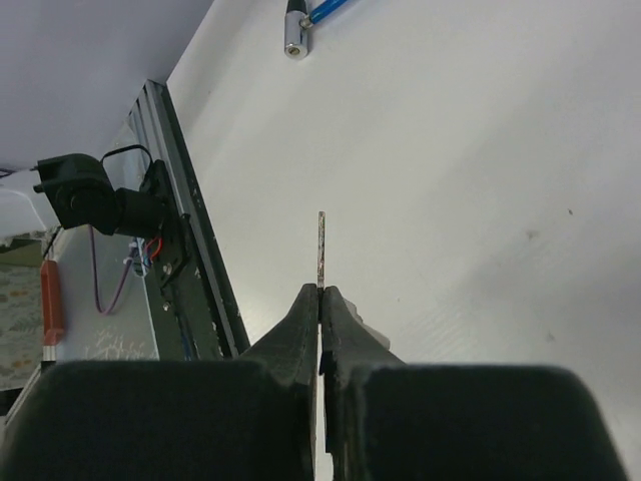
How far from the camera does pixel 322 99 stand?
38.4cm

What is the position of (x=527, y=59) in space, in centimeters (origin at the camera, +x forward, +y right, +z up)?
(25.7, 13.5, 12.3)

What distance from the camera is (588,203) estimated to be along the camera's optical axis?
0.725 ft

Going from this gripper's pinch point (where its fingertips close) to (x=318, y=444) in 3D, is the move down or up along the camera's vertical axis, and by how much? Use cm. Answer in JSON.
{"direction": "down", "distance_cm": 2.3}

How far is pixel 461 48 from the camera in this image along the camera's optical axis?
0.291 metres

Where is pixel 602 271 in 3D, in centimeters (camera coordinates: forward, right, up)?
(21.2, 15.2, -1.4)

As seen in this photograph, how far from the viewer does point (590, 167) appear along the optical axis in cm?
22.3

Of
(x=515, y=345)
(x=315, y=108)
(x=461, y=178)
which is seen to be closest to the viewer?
(x=515, y=345)

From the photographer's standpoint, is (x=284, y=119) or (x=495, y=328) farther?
(x=284, y=119)

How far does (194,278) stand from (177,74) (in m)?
0.351

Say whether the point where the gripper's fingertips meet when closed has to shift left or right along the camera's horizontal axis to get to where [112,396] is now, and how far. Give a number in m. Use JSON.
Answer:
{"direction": "left", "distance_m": 0.017}

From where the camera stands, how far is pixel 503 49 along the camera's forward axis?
0.270 meters

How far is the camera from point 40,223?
0.437 meters

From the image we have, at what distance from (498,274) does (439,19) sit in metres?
0.208

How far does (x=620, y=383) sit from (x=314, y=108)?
32.3 cm

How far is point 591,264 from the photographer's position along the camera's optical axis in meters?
0.215

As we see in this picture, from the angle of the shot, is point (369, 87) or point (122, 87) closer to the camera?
point (369, 87)

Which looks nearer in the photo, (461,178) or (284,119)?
(461,178)

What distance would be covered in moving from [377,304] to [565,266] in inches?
5.15

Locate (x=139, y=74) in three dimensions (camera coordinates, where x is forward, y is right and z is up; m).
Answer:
(0.687, -0.326, 0.302)

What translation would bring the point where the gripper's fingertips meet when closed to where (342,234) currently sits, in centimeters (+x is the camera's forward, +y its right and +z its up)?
(18.9, 1.6, 2.7)

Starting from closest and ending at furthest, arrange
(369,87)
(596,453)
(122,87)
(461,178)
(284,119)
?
(596,453) < (461,178) < (369,87) < (284,119) < (122,87)

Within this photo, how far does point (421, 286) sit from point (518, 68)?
6.35 inches

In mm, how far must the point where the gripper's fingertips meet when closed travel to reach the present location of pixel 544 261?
155

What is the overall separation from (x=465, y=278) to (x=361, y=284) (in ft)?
0.281

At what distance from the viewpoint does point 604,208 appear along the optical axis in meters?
0.215

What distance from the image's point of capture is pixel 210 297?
46.1 centimetres
